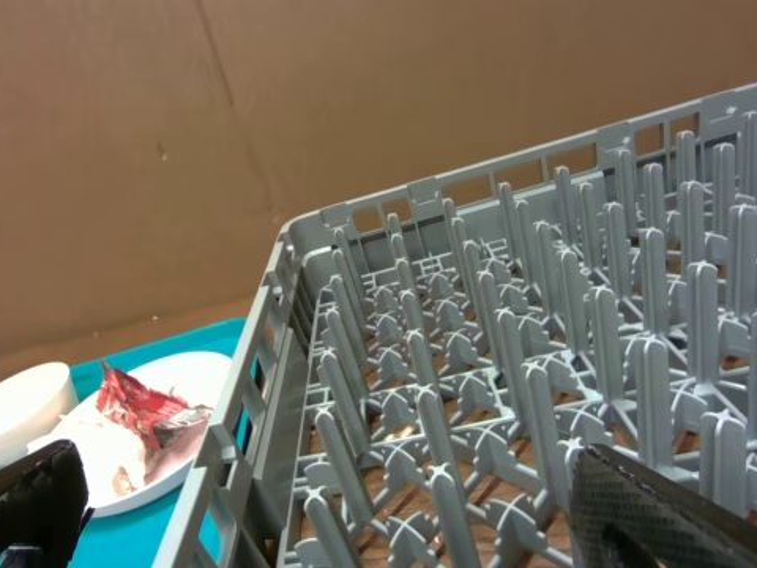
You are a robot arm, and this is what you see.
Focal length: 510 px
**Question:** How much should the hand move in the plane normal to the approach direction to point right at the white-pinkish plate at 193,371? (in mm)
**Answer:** It's 130 millimetres left and 211 millimetres down.

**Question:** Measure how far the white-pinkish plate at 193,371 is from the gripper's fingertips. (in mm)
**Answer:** That's about 419 millimetres.

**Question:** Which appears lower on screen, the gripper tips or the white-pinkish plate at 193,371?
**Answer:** The gripper tips are lower in the picture.

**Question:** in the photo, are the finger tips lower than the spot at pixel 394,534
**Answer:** No.

